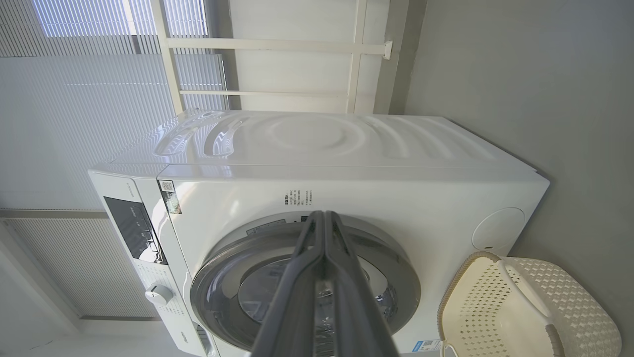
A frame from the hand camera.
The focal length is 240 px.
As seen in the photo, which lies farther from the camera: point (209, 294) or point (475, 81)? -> Point (475, 81)
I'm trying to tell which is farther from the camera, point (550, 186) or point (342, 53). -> Point (342, 53)
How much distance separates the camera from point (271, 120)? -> ~23.7 inches
